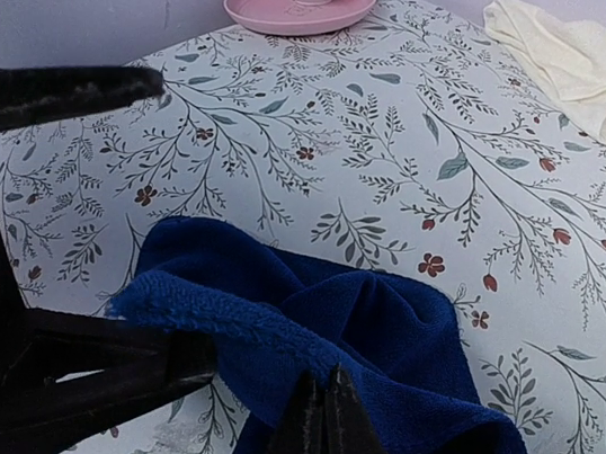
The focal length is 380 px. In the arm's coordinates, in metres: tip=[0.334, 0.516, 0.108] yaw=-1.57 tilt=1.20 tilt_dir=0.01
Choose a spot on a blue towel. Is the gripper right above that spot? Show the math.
Blue towel: pixel (418, 408)
Going straight down, the gripper lands at: (323, 382)
Error right in the picture ≈ 0.030 m
Error up in the picture ≈ -0.005 m
Picture right, in the arm's axes = (cos(yaw), sin(yaw)) = (cos(-1.57), sin(-1.57)) = (0.001, -1.000)
Picture up, in the arm's axes = (-sin(yaw), cos(yaw)) = (1.000, 0.001)
Move = error right × picture right + error up × picture up = 0.030 × (0.001, -1.000) + (-0.005) × (1.000, 0.001) = (-0.005, -0.030) m
New position = tip + move = (0.334, 0.516) + (-0.005, -0.030) = (0.329, 0.486) m
Distance to move = √((-0.005)² + (-0.030)²) = 0.030 m
Lined up (within 0.02 m)? 0.030 ≥ 0.02, so no
